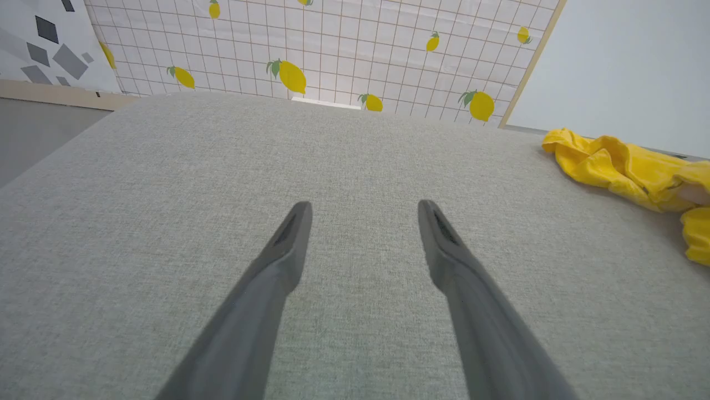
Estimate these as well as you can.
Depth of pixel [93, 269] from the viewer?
15cm
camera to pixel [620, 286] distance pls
17cm
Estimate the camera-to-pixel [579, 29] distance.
82cm
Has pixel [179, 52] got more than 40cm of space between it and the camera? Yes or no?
yes
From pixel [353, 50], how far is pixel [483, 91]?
40cm
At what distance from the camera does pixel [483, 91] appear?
80cm
